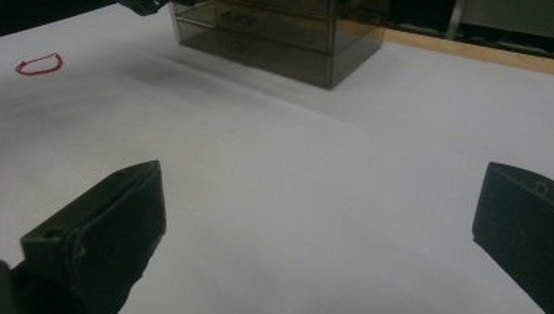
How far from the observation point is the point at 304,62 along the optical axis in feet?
1.034

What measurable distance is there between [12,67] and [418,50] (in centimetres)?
49.3

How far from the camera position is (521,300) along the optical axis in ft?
0.516

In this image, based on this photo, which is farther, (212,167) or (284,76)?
(284,76)

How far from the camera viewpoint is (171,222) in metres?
0.206

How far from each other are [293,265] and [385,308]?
52mm

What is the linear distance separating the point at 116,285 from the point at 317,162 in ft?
0.608

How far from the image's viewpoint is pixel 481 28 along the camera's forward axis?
62.19 inches

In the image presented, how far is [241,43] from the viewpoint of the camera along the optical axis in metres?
0.353

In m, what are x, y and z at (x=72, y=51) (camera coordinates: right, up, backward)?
(-0.268, 0.138, -0.422)

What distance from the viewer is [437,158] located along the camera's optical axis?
0.238 metres

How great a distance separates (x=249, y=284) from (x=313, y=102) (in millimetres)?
184

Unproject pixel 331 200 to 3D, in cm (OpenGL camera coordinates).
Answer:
(3.6, -2.9, -21.2)

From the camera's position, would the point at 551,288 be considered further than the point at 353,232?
No

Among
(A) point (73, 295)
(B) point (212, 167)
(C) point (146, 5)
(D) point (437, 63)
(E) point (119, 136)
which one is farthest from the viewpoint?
(D) point (437, 63)

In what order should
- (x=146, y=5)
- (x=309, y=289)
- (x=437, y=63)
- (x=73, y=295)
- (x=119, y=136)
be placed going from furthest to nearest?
(x=437, y=63), (x=146, y=5), (x=119, y=136), (x=309, y=289), (x=73, y=295)

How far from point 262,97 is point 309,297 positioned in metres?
0.202

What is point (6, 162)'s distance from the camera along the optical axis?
10.18 inches

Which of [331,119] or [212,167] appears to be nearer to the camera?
[212,167]

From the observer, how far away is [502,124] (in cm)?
26.4

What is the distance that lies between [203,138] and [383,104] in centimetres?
16.7

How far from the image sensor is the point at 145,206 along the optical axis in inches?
3.06

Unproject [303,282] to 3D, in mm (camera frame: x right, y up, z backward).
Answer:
(14, -68, -171)
